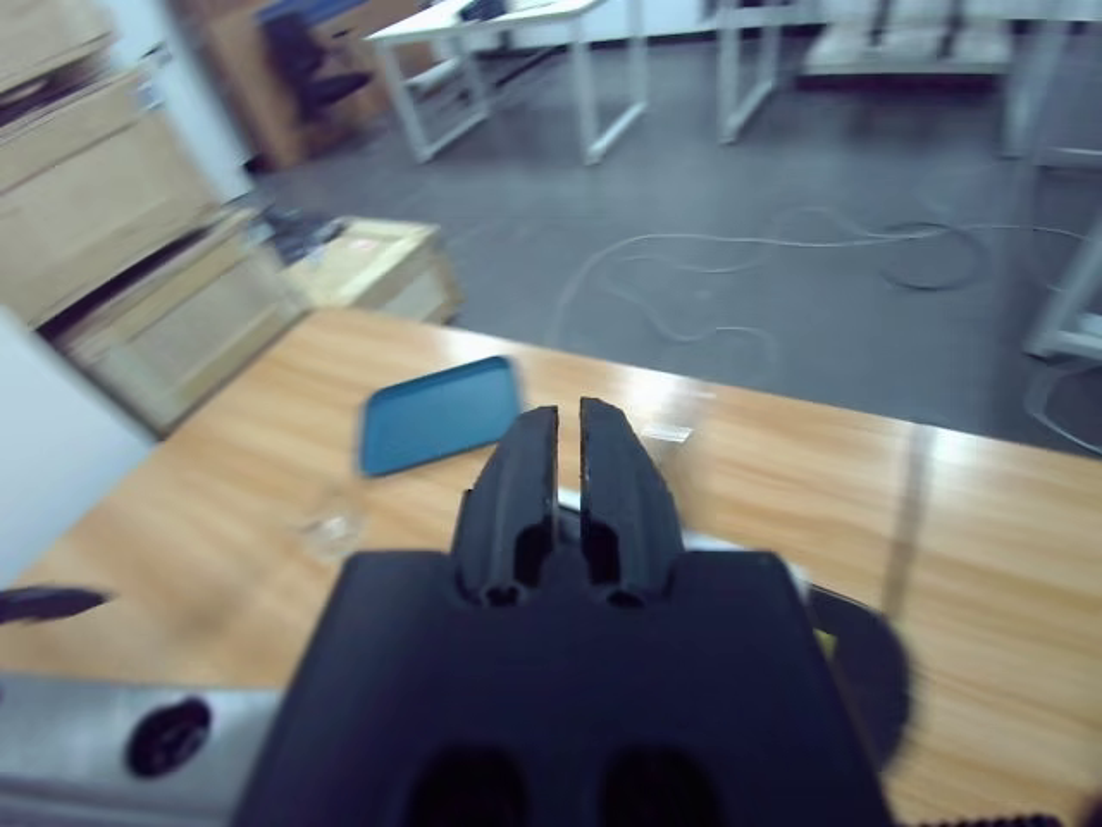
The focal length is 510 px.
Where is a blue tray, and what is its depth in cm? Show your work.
Location: (460, 409)
Endpoints: (363, 437), (516, 392)
Size in pixels = sqrt((516 - 363)^2 + (437 - 392)^2) = 159 px
Physical size ≈ 22.5 cm
Depth = focal length * physical size / size in pixels = 510 * 22.5 / 159 = 72.2 cm
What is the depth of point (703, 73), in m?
3.508
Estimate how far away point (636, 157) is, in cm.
287.1
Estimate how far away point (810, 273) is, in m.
1.948
